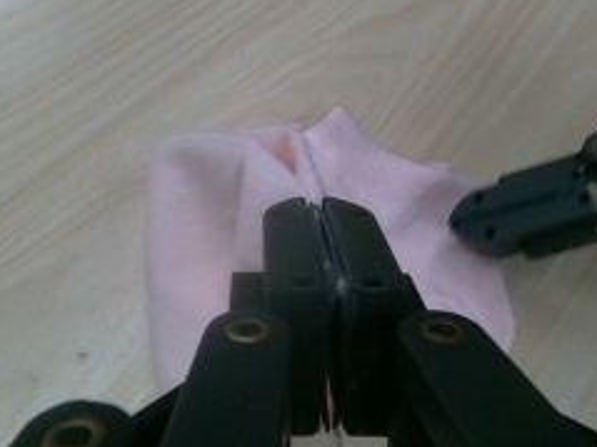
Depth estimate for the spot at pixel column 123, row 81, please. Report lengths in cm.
Estimated at 20.1 cm.
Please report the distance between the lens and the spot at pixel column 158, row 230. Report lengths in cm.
That's 17.5 cm.
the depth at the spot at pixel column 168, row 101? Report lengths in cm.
20.2 cm or so.
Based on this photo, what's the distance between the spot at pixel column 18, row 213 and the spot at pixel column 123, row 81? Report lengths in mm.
~64 mm
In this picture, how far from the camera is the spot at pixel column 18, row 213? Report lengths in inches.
The camera is 6.9 in from the spot at pixel column 18, row 213.
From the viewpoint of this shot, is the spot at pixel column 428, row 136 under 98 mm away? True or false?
false
